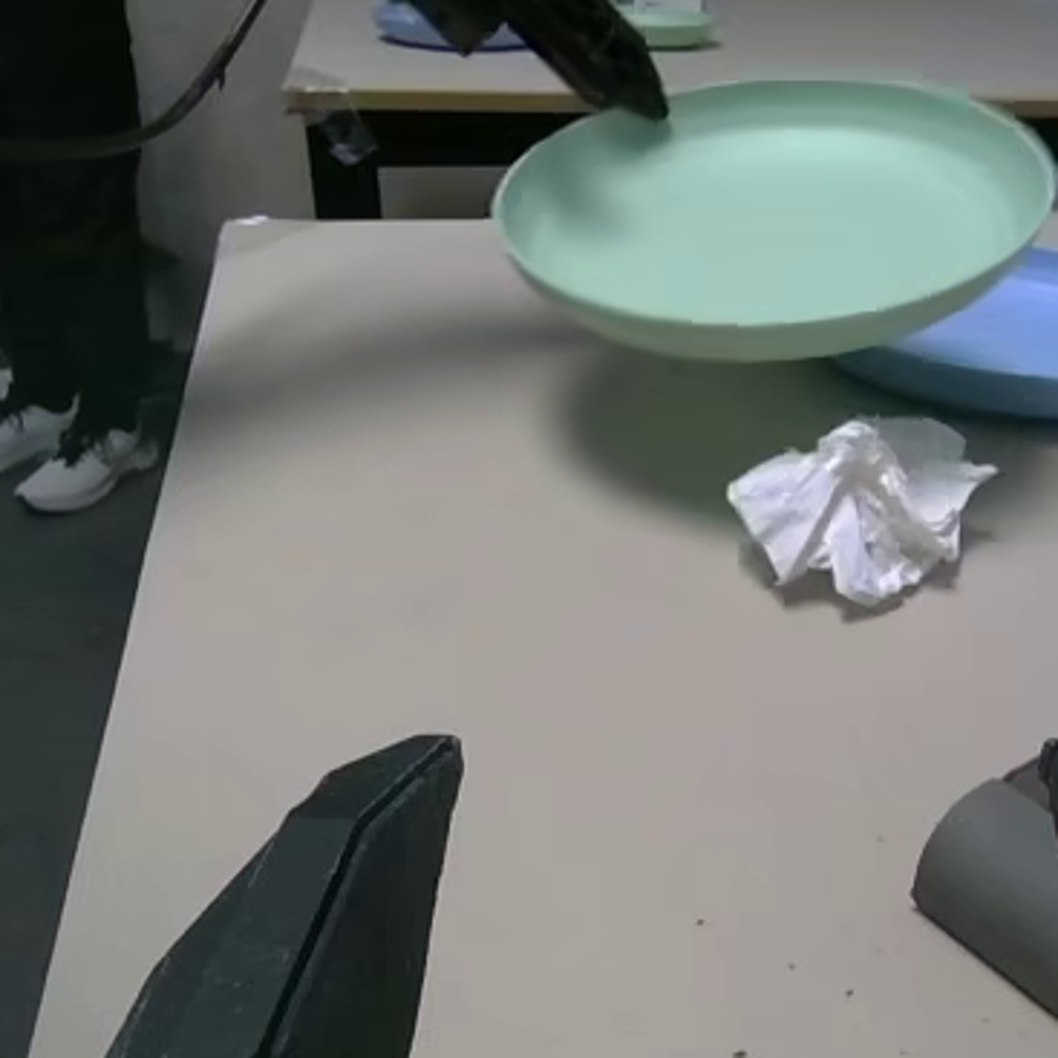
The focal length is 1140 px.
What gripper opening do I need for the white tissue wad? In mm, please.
roughly 51 mm
